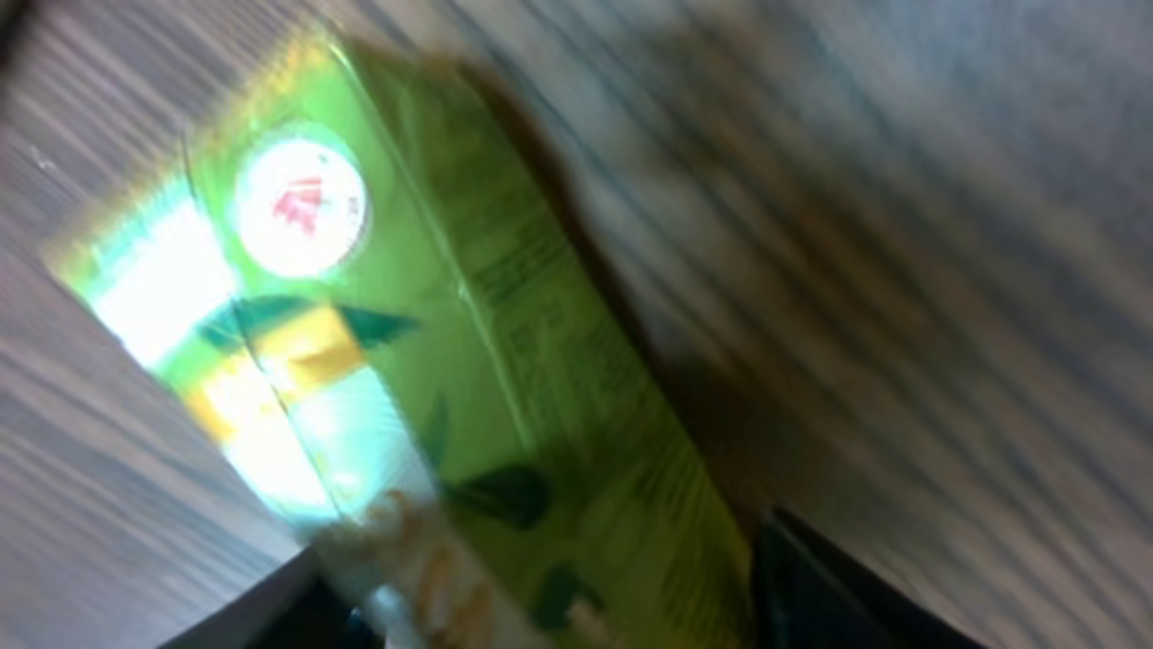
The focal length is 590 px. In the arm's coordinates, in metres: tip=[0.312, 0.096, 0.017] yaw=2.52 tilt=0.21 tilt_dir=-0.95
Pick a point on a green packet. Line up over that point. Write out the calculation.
Green packet: at (330, 276)
Spot straight below the gripper: (595, 452)
Error right in the picture ≈ -0.021 m
Error up in the picture ≈ 0.049 m
Picture right, in the arm's axes = (cos(yaw), sin(yaw)) = (cos(2.52), sin(2.52)) = (-0.813, 0.582)
Picture up, in the arm's axes = (-sin(yaw), cos(yaw)) = (-0.582, -0.813)
Move = error right · picture right + error up · picture up = -0.021 · (-0.813, 0.582) + 0.049 · (-0.582, -0.813) = (-0.011, -0.052) m
Goal = tip + move = (0.312, 0.096) + (-0.011, -0.052) = (0.301, 0.044) m
Distance to move = √((-0.011)² + (-0.052)²) = 0.053 m
Lined up before moving (within 0.02 m)? 0.053 ≥ 0.02, so no
